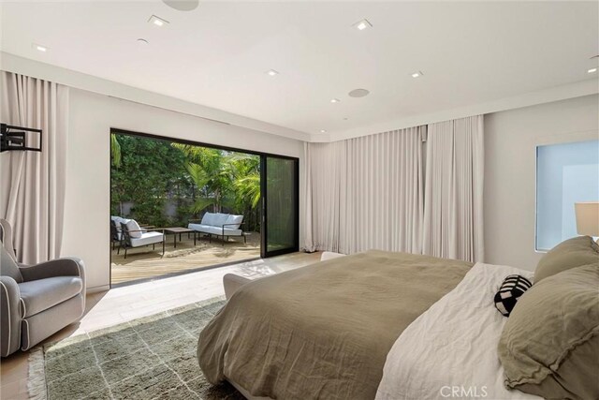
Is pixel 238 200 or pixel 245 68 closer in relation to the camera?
pixel 245 68

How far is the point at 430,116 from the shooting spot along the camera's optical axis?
14.5 feet

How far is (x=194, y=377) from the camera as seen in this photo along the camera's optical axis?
180 centimetres

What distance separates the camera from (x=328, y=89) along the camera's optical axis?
352 centimetres

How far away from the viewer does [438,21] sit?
2.13 metres

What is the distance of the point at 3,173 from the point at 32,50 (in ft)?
4.13

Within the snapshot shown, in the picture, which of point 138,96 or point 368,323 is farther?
point 138,96

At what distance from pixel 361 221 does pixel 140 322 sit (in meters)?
4.01

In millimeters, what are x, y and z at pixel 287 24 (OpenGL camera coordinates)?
(-94, 1405, -2203)

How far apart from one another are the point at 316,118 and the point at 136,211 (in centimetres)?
566

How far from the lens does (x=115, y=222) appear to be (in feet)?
18.0

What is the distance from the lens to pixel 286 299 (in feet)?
5.07

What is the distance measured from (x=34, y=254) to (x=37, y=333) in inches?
46.3

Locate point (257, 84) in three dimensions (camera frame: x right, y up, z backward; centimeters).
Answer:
(-51, 141, -336)

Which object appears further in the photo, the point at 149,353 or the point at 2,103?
the point at 2,103

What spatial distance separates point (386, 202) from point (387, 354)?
13.8 feet

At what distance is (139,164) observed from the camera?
746cm

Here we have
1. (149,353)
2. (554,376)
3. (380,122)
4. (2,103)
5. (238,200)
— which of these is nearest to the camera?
(554,376)

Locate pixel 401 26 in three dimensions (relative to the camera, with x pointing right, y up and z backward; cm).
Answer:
(82, 140, -221)

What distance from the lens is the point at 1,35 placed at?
7.80 ft

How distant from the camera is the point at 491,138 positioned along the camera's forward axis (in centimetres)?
402

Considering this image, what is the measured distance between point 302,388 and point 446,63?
3.12 m

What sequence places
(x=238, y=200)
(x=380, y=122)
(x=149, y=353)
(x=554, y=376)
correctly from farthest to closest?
(x=238, y=200)
(x=380, y=122)
(x=149, y=353)
(x=554, y=376)
